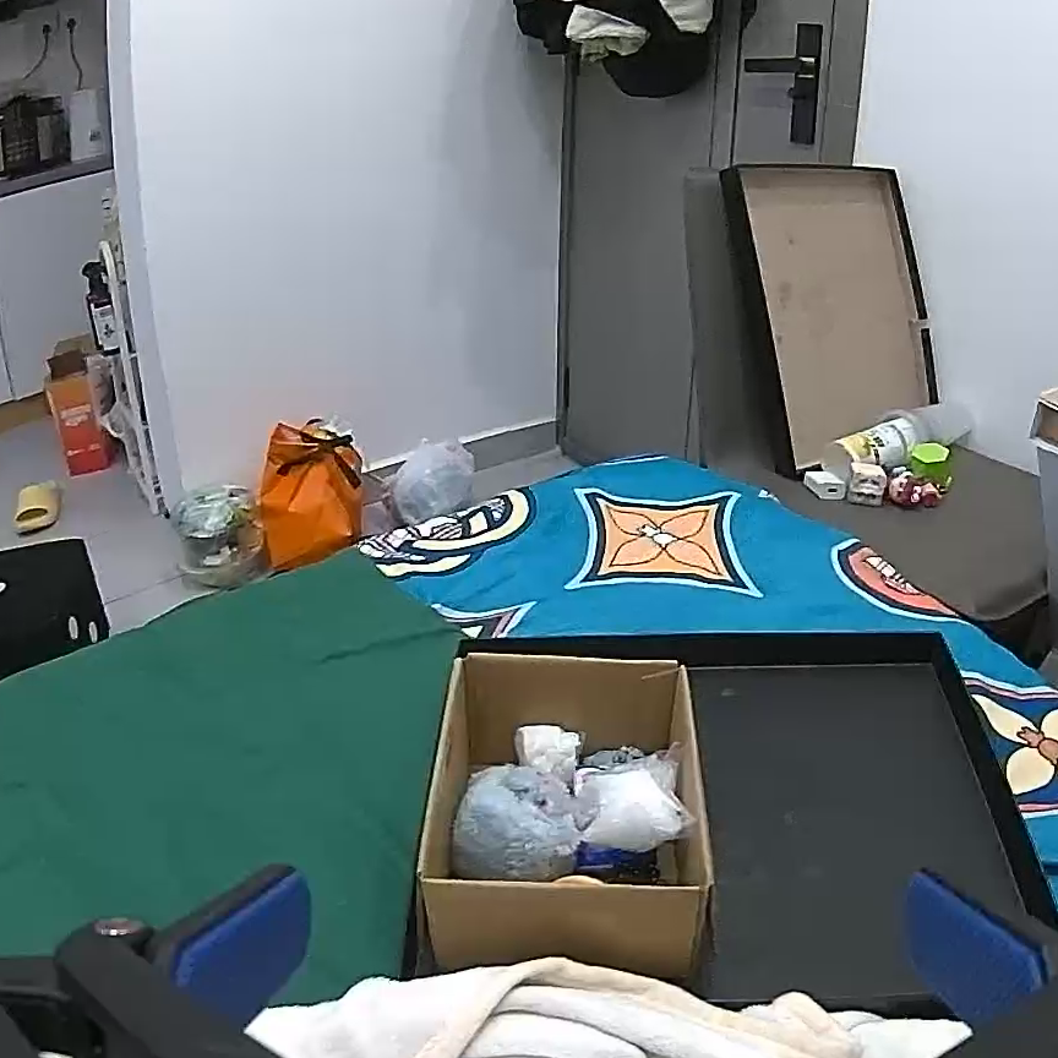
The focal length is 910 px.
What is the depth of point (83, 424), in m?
1.86
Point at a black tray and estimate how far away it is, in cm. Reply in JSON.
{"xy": [849, 758], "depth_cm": 63.5}
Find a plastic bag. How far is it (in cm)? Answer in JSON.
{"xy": [434, 481], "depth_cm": 162.6}
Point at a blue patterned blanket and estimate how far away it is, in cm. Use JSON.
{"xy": [637, 543], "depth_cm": 87.7}
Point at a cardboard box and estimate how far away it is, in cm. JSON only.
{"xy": [86, 448], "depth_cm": 188.7}
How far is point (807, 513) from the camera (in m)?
1.01
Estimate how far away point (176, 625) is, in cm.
75.6
